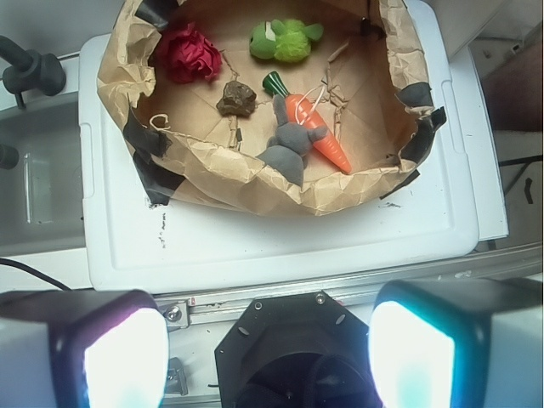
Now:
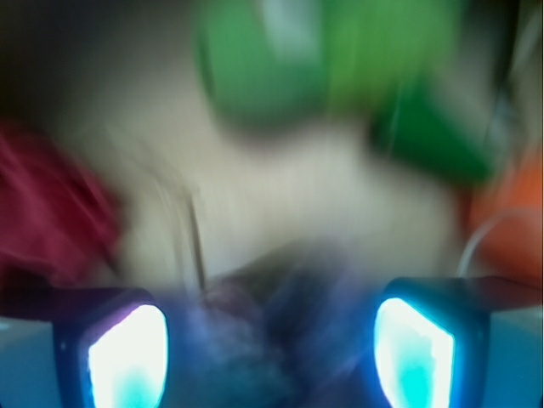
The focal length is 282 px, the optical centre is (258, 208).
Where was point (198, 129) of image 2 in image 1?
[236, 52]
